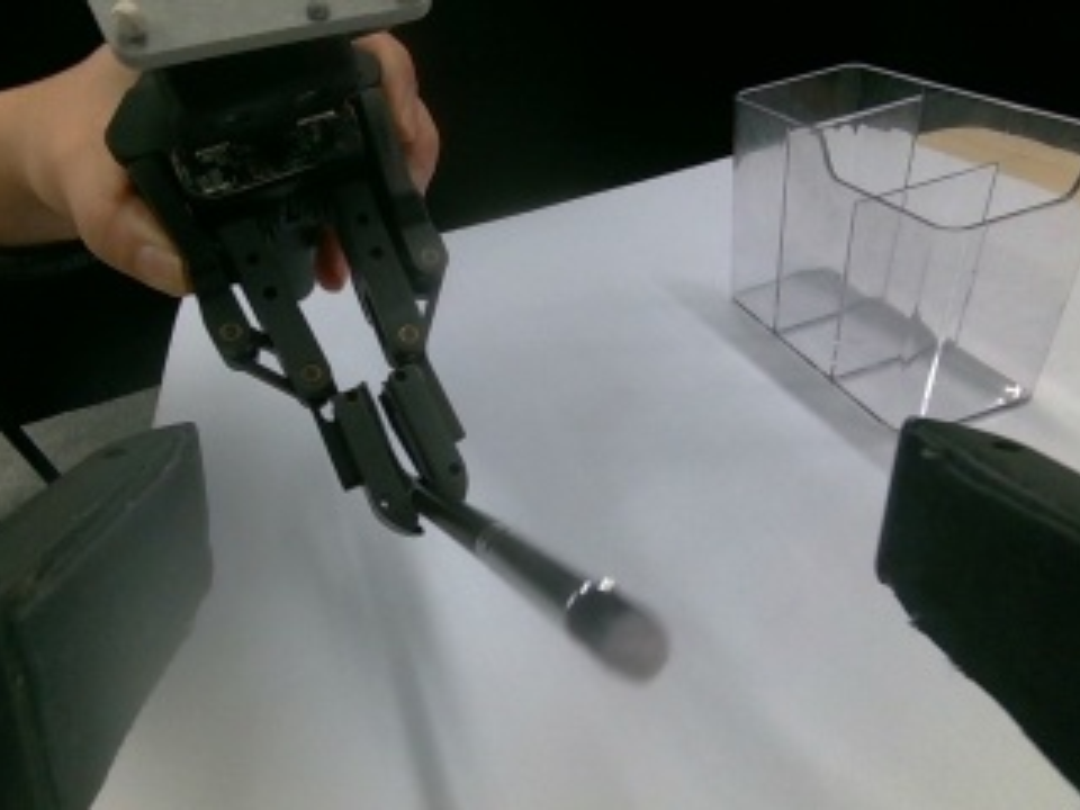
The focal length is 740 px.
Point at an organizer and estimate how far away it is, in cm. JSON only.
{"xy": [919, 190], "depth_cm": 27.3}
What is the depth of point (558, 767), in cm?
20.0
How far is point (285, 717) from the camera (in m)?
0.23
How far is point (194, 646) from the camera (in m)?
0.26
